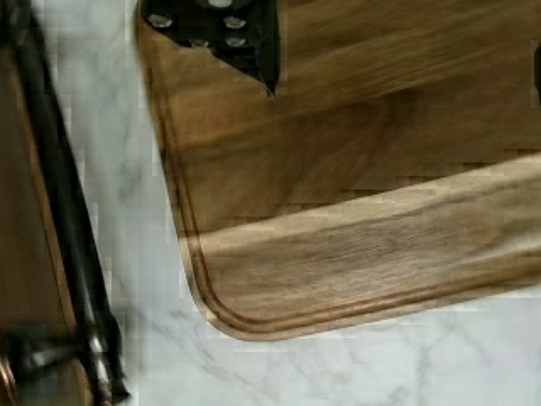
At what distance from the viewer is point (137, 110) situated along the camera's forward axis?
1.413ft

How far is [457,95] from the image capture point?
387mm

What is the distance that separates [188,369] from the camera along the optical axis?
0.402m

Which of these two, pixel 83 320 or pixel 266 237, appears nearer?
pixel 83 320

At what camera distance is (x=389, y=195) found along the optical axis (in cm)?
38.3

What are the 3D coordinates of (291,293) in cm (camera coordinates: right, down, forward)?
(1.6, 6.6, 38.3)

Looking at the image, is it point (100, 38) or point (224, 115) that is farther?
point (100, 38)

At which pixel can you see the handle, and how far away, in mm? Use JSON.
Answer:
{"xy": [63, 210], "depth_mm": 343}

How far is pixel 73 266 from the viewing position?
0.337 meters

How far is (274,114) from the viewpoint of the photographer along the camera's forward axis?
1.317 feet

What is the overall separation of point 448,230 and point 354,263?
0.073 m

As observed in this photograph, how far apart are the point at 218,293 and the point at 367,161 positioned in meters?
0.148

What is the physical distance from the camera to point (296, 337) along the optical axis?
394 mm

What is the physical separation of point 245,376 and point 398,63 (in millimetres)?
264

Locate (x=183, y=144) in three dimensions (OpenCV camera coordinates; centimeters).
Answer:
(-6.7, -4.5, 40.8)

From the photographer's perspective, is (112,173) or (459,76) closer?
(459,76)

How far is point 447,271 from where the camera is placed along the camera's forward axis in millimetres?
373

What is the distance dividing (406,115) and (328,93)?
62 mm

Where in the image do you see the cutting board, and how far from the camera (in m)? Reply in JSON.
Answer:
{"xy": [408, 210], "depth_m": 0.380}
